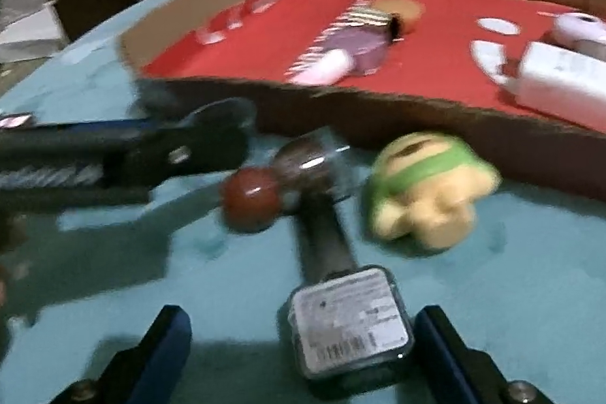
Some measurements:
the red ball vs the barcode label closest ... the barcode label
measured depth of the bear toy ... 13 centimetres
